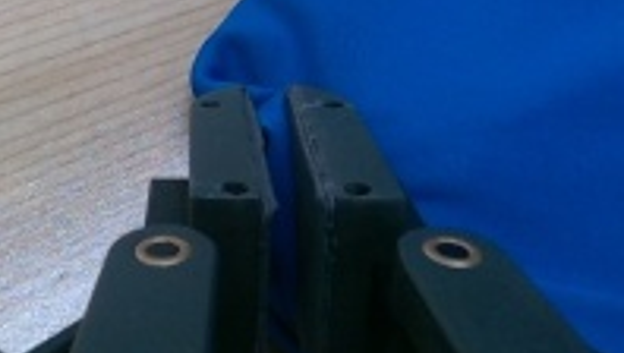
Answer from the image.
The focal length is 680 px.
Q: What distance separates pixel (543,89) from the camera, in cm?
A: 11.9 centimetres
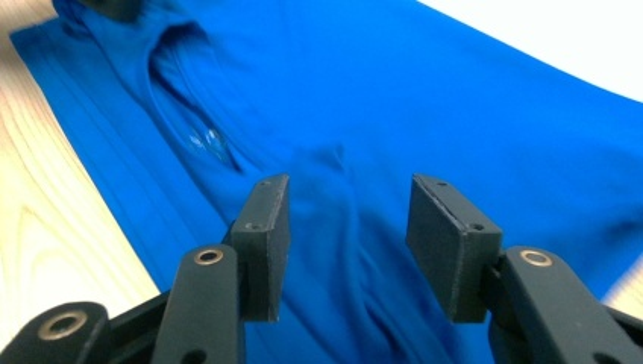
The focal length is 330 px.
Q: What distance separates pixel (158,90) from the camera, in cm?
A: 18.2 centimetres
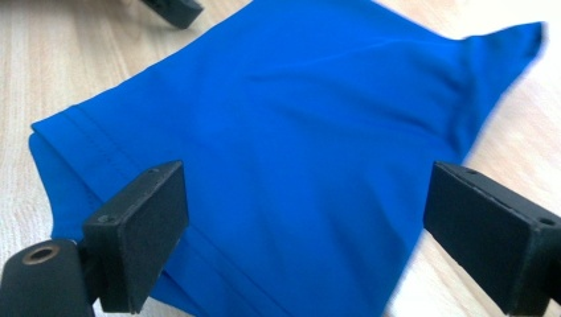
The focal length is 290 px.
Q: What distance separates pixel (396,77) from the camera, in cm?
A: 16.6 centimetres
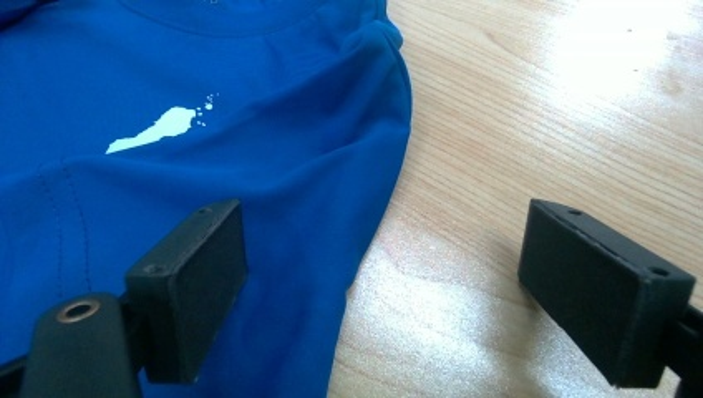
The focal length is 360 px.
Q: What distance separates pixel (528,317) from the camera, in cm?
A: 9.6 centimetres
